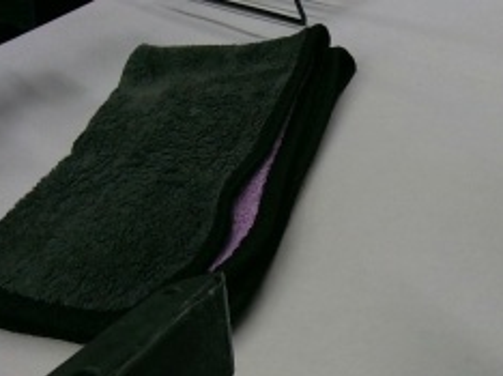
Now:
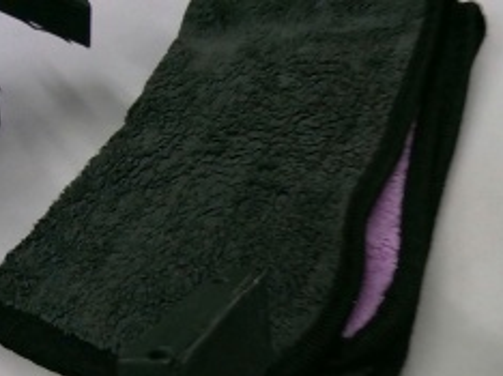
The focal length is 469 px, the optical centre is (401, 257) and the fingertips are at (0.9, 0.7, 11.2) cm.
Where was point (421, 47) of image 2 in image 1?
[294, 80]
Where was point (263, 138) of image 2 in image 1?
[172, 152]
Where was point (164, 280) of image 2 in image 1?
[87, 251]
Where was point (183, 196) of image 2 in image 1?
[108, 196]
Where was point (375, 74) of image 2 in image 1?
[258, 101]
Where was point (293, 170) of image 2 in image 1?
[190, 171]
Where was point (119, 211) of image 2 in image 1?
[59, 210]
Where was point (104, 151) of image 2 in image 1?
[52, 172]
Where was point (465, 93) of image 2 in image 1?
[331, 111]
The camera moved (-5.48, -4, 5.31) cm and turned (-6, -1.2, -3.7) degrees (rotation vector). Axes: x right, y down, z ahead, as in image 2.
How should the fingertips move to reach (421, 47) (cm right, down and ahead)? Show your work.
In image 1: (294, 80)
Lens distortion: small
Corrected for the turn = (294, 80) rotated by (6, 1.2, 3.7) degrees = (313, 16)
Parallax in x = 313 - 421 = -108 px
Pixels from centre = 313 - 401 = -88 px
Depth = (focal length * move right - pixels from centre * move ahead) / parallax = (469 * (-5.48) - (-88) * 5.31) / (-108) = (-2570.12 - (-467.28)) / (-108) = -2102.84 / (-108) = 19.5 cm
Right of the camera = (x - centre x) * depth / focal length = (421 - 401) * 19.5 / 469 = 0.8 cm
Down from the camera = (y - centre y) * depth / focal length = (47 - 257) * 19.5 / 469 = -8.7 cm
Offset = (right, down, depth) - fingertips = (0.8, -8.7, 19.5) - (0.9, 0.7, 11.2) = (-0.1, -9.4, 8.3) cm
If I closed now, would that point be between the fingertips? no
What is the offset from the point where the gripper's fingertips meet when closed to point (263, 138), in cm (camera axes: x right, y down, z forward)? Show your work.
In image 1: (172, 152)
Lens distortion: small
Corrected for the turn = (172, 152) rotated by (6, 1.2, 3.7) degrees = (186, 86)
Parallax in x = 186 - 263 = -77 px
Pixels from centre = 186 - 401 = -215 px
Depth = (focal length * move right - pixels from centre * move ahead) / parallax = (469 * (-5.48) - (-215) * 5.31) / (-77) = (-2570.12 - (-1141.65)) / (-77) = -1428.47 / (-77) = 18.6 cm
Right of the camera = (x - centre x) * depth / focal length = (263 - 401) * 18.6 / 469 = -5.5 cm
Down from the camera = (y - centre y) * depth / focal length = (138 - 257) * 18.6 / 469 = -4.7 cm
Offset = (right, down, depth) - fingertips = (-5.5, -4.7, 18.6) - (0.9, 0.7, 11.2) = (-6.4, -5.4, 7.4) cm
If I closed now, would that point be between the fingertips? no
